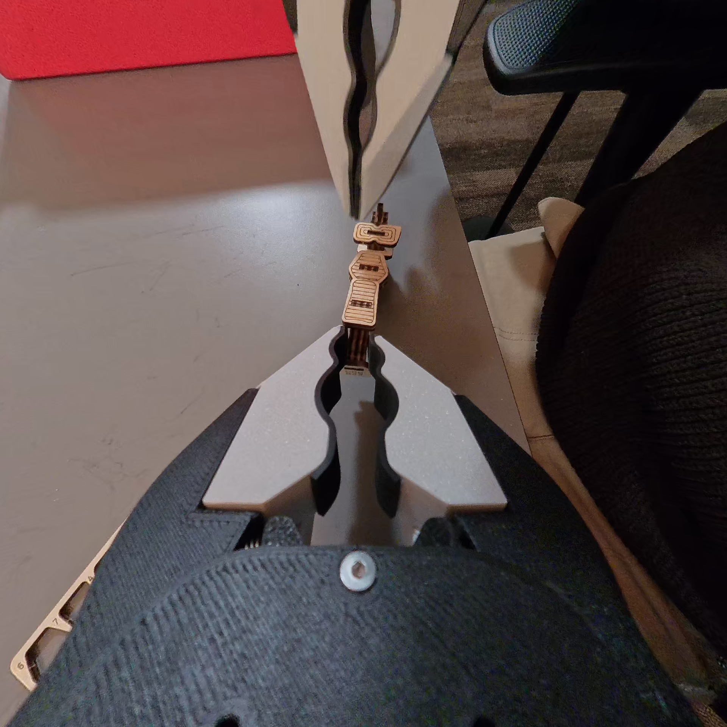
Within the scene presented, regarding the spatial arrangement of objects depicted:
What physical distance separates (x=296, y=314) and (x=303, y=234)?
58 millimetres

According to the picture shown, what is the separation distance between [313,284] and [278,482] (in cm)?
14.6

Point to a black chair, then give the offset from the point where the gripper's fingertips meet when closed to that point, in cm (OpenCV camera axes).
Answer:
(590, 47), offset (15.7, -20.5, 5.9)

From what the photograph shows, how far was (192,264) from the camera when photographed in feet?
0.64

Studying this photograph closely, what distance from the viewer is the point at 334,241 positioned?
7.89 inches

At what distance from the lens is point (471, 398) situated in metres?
0.17

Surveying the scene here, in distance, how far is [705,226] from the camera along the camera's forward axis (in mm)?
164

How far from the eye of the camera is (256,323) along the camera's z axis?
0.601ft

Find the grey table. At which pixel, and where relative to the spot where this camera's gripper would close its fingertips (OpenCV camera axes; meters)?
[157,275], offset (-0.130, -0.041, 0.040)

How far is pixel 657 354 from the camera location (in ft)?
0.53

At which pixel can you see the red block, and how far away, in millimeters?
(138, 35), 226 millimeters

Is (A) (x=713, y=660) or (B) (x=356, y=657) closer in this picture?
(B) (x=356, y=657)

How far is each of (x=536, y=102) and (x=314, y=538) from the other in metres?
1.78

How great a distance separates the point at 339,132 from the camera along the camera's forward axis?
126 millimetres

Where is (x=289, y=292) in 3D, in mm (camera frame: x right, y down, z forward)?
(-46, -44, 189)

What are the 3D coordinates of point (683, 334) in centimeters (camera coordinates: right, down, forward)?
(15.9, -1.5, 15.2)

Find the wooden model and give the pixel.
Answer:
[364,291]

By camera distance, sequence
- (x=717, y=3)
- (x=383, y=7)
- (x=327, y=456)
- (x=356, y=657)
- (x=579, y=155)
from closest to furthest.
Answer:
(x=356, y=657)
(x=327, y=456)
(x=717, y=3)
(x=383, y=7)
(x=579, y=155)

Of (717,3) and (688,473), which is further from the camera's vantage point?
(717,3)

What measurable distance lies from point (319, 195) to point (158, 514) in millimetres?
211

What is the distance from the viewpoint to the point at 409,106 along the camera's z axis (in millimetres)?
115
